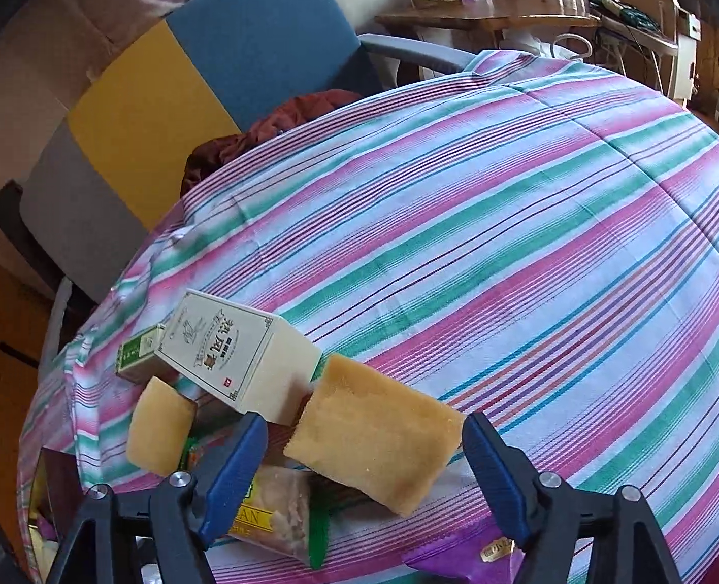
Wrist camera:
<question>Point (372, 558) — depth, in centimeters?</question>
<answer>Approximately 11.4 centimeters.</answer>
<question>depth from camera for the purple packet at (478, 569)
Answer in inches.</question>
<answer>3.0 inches or so.</answer>
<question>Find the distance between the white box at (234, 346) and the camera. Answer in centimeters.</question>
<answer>About 15.1 centimeters from the camera.</answer>
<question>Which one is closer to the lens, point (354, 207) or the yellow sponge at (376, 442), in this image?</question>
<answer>the yellow sponge at (376, 442)</answer>
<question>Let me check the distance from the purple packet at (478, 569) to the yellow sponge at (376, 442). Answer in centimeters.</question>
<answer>roughly 7.1 centimeters</answer>
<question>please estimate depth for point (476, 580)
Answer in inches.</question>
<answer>Roughly 2.9 inches.</answer>
